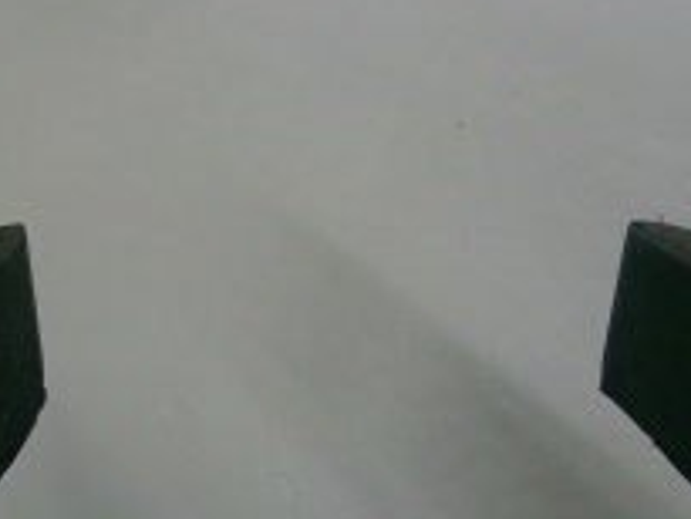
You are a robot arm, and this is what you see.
The depth of the spot at (487,419) is 13.9 cm.
The spot at (416,470) and the spot at (487,419) are 1.6 cm apart.
Measured point to point, the spot at (187,395) and the spot at (42,173) are 8.2 cm apart.
Subtracting the depth of the spot at (48,443) from that of the spot at (99,42) gives 6.0 cm.
The actual distance between the spot at (48,443) and the spot at (99,42) is close to 12.1 cm.
Seen from the camera, of the spot at (42,173) and the spot at (187,395) the further one is the spot at (42,173).
By my estimate, the spot at (416,470) is 13.6 cm from the camera.
The image puts the spot at (332,173) at a depth of 17.3 cm.
